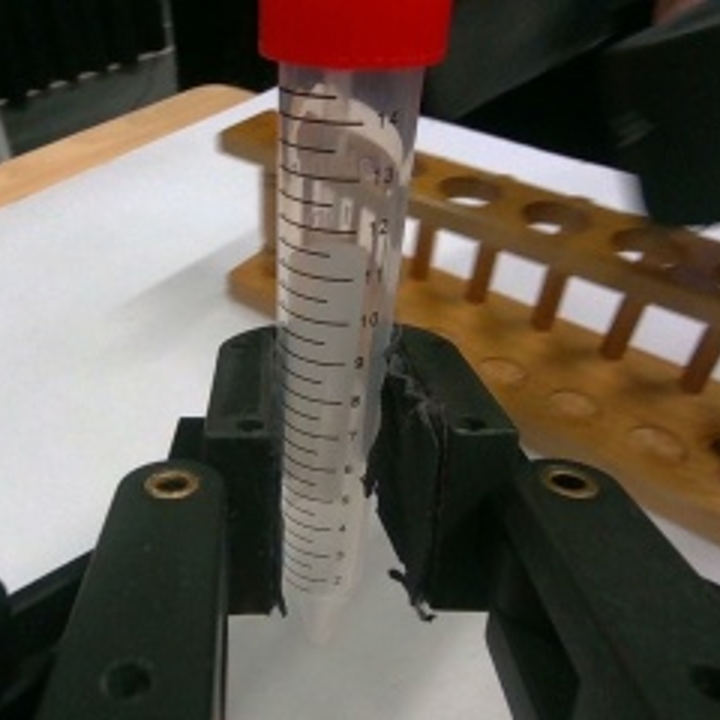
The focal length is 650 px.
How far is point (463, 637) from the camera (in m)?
0.20
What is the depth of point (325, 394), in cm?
8.4
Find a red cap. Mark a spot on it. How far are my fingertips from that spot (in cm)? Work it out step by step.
Where the fingertips would meet: pixel (325, 404), depth ≈ 11.4 cm
Red cap: pixel (394, 43), depth ≈ 6.3 cm
Forward = object depth − fingertip depth = 6.3 − 11.4 = -5.1 cm
Right of the fingertips ≈ 0.3 cm
Down from the fingertips ≈ -3.8 cm
Distance = √(forward² + right² + down²) = √((-5.1)² + 0.3² + (-3.8)²) = 6.4 cm
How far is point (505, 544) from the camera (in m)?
0.06
